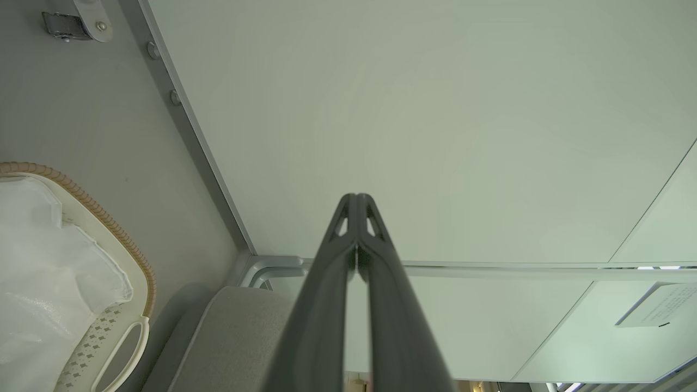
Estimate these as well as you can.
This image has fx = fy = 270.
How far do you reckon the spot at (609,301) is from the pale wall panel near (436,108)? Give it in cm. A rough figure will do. Best guess: 89 cm.
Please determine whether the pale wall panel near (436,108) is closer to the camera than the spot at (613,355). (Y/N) Y
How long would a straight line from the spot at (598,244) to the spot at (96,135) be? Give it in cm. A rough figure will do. Best guess: 120 cm.
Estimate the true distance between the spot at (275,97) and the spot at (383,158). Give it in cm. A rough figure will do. I'd say 27 cm.
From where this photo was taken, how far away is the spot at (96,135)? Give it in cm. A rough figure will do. About 46 cm.
